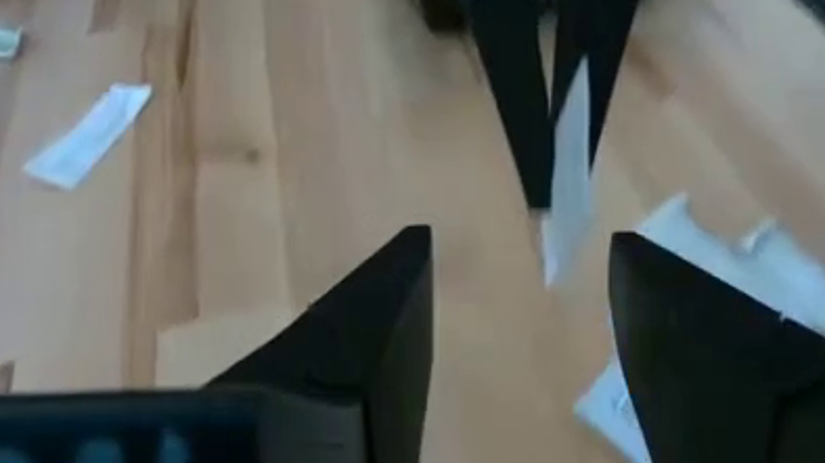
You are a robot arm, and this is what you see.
how far the narrow white packet at pixel (68, 158) from gripper fingers
Measure in cm.
Approximately 24.3 cm

